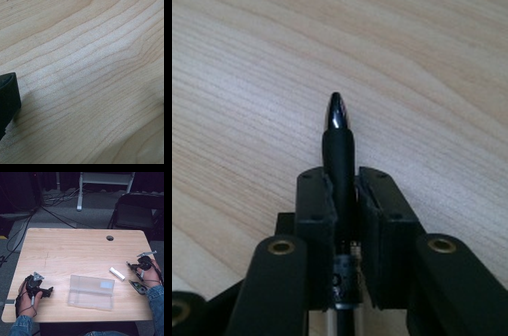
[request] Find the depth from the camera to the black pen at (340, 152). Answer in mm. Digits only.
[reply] 94
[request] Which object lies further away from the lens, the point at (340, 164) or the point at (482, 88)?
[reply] point at (482, 88)
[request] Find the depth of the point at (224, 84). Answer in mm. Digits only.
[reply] 135
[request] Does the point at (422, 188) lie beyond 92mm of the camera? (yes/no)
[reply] yes
